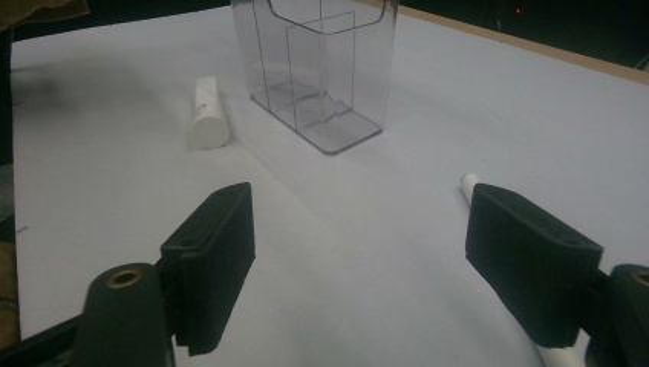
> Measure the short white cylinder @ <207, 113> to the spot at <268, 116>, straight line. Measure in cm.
6.0
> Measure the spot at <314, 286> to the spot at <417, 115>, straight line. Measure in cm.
18.7
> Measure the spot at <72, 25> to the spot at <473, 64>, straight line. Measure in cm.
58.7
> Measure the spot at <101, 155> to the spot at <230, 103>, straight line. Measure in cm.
11.3
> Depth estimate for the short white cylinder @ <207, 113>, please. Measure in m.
0.242
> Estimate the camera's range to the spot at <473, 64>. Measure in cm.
37.0
